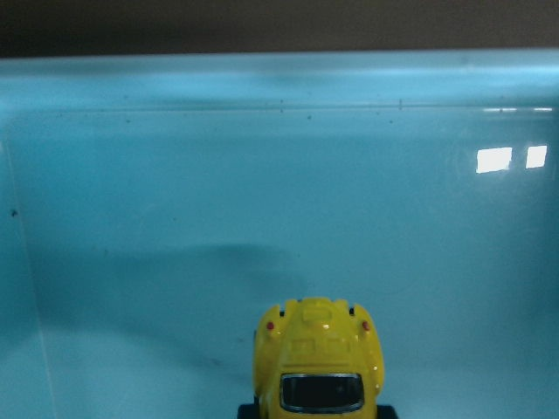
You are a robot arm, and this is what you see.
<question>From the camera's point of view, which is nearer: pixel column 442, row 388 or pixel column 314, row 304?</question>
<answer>pixel column 314, row 304</answer>
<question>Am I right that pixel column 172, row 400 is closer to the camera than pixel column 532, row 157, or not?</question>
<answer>No</answer>
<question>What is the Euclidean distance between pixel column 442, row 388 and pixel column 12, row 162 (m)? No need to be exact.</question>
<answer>0.24</answer>
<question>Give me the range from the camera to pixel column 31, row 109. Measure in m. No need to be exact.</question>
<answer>0.18</answer>
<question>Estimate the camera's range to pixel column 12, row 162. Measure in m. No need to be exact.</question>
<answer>0.19</answer>
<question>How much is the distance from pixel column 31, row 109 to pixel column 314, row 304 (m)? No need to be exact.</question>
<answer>0.16</answer>
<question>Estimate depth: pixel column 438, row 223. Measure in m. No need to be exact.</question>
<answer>0.19</answer>
